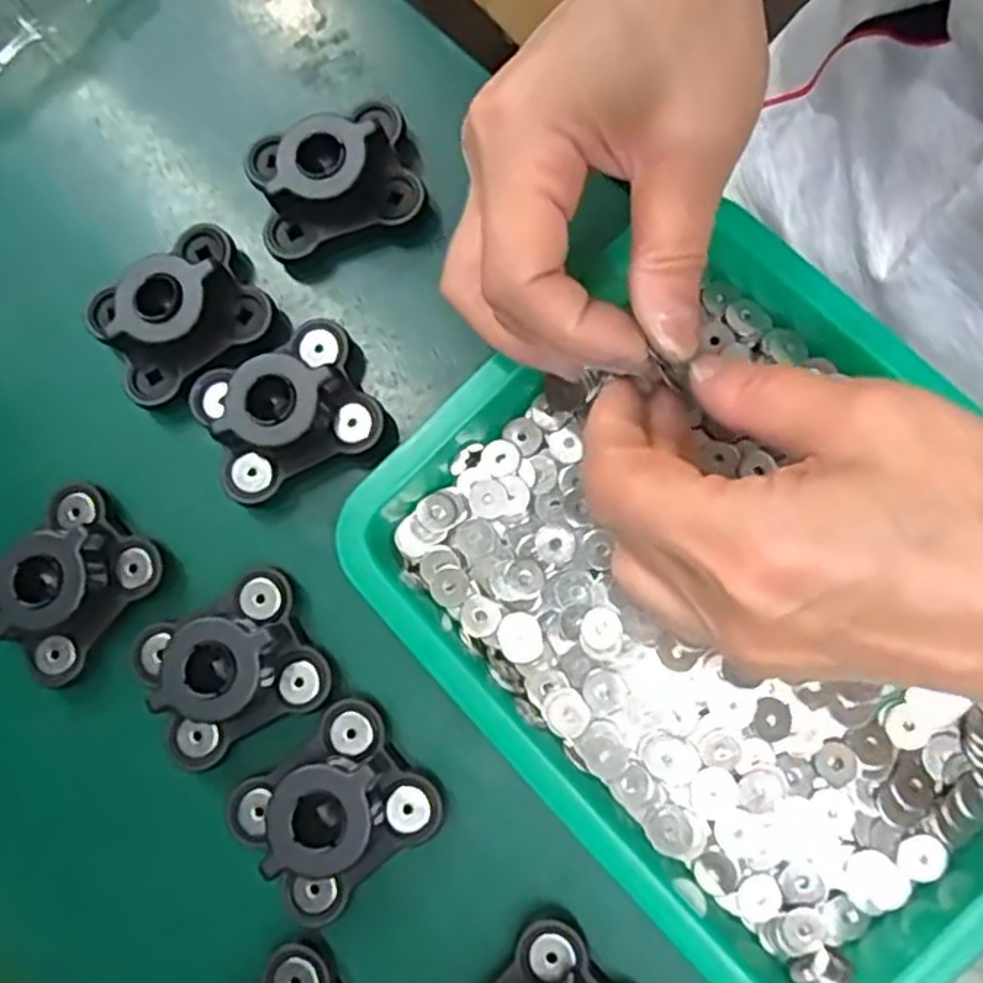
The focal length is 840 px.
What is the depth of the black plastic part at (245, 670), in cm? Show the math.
Edge pixels: (152, 712), (302, 629)
Physical span ≈ 5.6 cm
Apparent span = √((302 − 152)² + (712 − 629)²) = 171 px
Distance from the camera = focal length × physical span ÷ apparent span = 840 × 5.6 ÷ 171 = 27.5 cm
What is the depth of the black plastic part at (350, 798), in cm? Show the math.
Edge pixels: (264, 878), (403, 759)
Physical span ≈ 5.7 cm
Apparent span = √((403 − 264)² + (878 − 759)²) = 183 px
Distance from the camera = focal length × physical span ÷ apparent span = 840 × 5.7 ÷ 183 = 26.2 cm
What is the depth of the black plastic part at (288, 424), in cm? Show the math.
Edge pixels: (225, 488), (384, 409)
Physical span ≈ 6.1 cm
Apparent span = √((384 − 225)² + (488 − 409)²) = 178 px
Distance from the camera = focal length × physical span ÷ apparent span = 840 × 6.1 ÷ 178 = 28.8 cm
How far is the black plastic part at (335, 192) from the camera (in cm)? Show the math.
Edge pixels: (263, 237), (423, 181)
Physical span ≈ 6.1 cm
Apparent span = √((423 − 263)² + (237 − 181)²) = 170 px
Distance from the camera = focal length × physical span ÷ apparent span = 840 × 6.1 ÷ 170 = 30.1 cm
